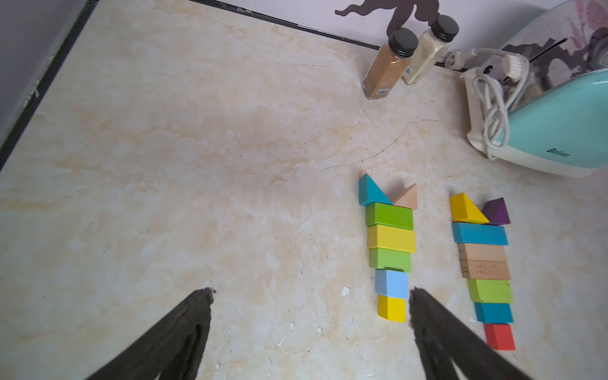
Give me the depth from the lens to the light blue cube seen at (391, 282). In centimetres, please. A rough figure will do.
approx. 27 centimetres
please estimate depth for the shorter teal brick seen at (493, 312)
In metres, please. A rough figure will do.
approx. 0.31 metres
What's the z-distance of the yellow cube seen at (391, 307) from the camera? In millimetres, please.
approx. 269 millimetres
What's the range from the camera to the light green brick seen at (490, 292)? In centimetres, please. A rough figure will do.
approx. 31 centimetres
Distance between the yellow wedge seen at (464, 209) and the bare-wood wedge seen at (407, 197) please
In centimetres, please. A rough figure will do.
approx. 11 centimetres
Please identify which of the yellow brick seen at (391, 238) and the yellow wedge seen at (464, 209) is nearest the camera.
the yellow brick
